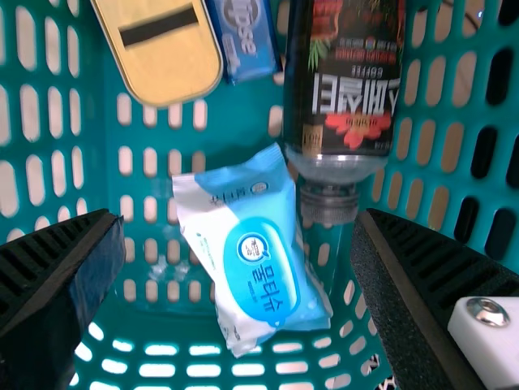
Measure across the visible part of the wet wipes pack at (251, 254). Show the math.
Physical size ~ 12.1 cm
Endpoints: (224, 167), (276, 331)
Apparent size = sqrt((276 - 224)**2 + (331 - 167)**2) = 172 px
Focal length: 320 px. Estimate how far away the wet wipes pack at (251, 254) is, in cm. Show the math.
Depth = focal length * physical size / apparent size = 320 * 12.1 / 172 = 22.5 cm
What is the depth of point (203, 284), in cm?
26.9
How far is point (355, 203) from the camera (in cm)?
21.0
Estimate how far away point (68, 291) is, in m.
0.077
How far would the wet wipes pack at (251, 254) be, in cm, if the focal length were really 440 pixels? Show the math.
Depth = focal length * physical size / apparent size = 440 * 12.1 / 172 = 31.0 cm
